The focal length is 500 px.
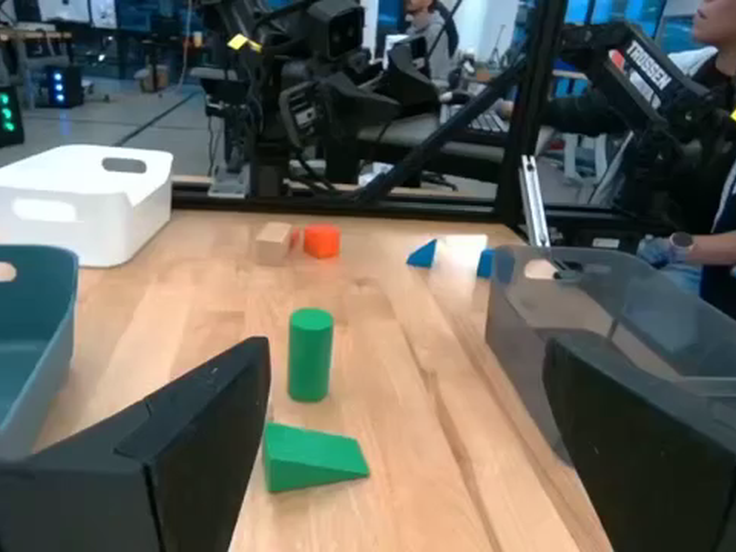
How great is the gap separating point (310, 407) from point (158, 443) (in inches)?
11.30

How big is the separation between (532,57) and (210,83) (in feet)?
2.420

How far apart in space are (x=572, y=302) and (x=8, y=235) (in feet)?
1.771

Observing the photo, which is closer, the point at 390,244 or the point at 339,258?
the point at 339,258

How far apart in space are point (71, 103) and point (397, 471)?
5292 millimetres

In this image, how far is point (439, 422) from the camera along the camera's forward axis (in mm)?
339

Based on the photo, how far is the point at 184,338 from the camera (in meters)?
0.397

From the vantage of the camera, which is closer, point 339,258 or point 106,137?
point 339,258

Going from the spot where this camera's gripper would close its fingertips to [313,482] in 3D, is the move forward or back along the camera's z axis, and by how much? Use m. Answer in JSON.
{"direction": "forward", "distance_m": 0.167}

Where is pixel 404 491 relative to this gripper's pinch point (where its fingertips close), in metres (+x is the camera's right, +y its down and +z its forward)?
(0.012, 0.103, 0.172)

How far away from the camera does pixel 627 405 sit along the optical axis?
0.256 feet

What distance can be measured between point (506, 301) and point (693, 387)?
14.4cm

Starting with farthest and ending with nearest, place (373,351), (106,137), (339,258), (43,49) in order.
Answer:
(43,49), (106,137), (339,258), (373,351)

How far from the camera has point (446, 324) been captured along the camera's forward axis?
46.4 centimetres

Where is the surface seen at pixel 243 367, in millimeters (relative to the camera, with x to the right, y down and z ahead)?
(-22, 16, 89)

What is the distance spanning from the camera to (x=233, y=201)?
2.250 ft

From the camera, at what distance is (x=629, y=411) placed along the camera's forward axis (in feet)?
0.254

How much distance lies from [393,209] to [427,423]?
437 millimetres

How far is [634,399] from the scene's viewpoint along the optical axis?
77 mm

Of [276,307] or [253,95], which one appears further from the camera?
[253,95]

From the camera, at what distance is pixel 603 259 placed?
44.7 cm

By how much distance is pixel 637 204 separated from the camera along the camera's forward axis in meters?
0.803

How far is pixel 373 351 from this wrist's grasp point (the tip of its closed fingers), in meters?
0.304

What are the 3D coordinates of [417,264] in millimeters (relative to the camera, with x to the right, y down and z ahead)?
(58, -13, 585)

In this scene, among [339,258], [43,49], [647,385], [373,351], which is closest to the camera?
[647,385]

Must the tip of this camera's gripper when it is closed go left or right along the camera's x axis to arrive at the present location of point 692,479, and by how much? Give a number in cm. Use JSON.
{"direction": "right", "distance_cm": 3.5}

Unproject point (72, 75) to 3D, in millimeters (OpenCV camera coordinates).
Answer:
(-2653, -1797, 4386)
